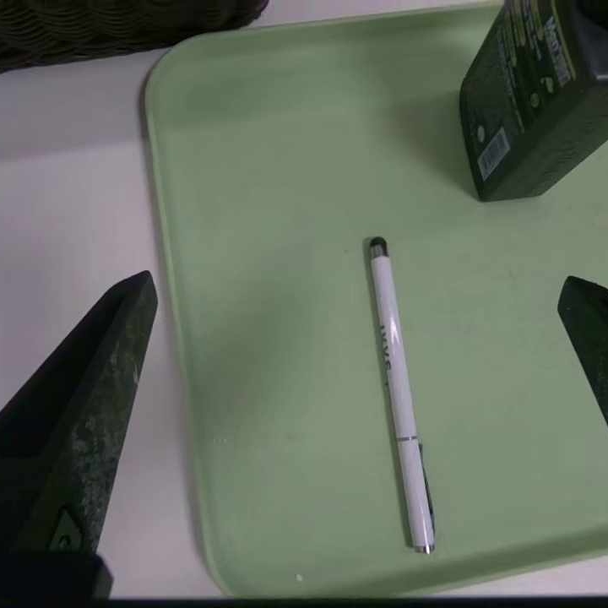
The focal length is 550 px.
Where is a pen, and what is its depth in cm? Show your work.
Position in the image: (418, 501)
Opposite edges: (377, 237), (426, 553)
Size in the image = sqrt((426 - 377)^2 + (553 - 237)^2) = 320 px
True size ≈ 14.0 cm
Distance from the camera = focal length * true size / size in the image = 550 * 14.0 / 320 = 24.1 cm
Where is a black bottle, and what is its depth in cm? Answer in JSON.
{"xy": [579, 60], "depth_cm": 17.2}
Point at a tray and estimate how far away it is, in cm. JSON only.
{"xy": [301, 112], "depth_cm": 27.4}
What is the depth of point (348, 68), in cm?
28.0
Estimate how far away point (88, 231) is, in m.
0.257
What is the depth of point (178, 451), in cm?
23.8
